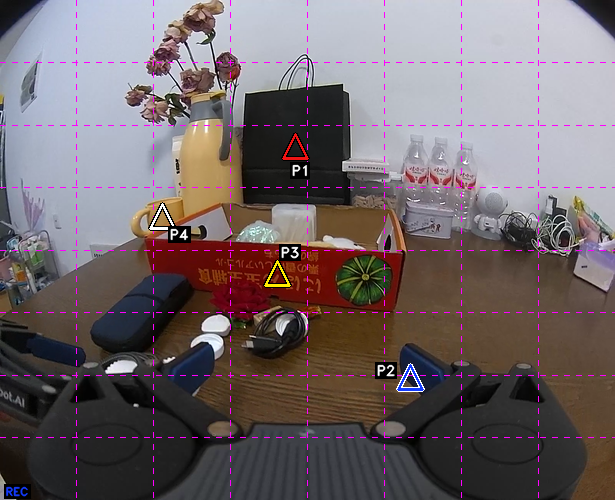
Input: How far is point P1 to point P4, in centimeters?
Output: Around 34.2 cm.
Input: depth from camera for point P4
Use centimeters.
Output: Around 56.7 cm.
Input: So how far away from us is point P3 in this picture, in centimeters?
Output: Around 31.2 cm.
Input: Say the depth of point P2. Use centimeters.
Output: Around 12.1 cm.
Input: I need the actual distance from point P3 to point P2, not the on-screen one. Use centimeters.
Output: Around 21.4 cm.
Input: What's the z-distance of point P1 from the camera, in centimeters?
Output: Around 60.2 cm.
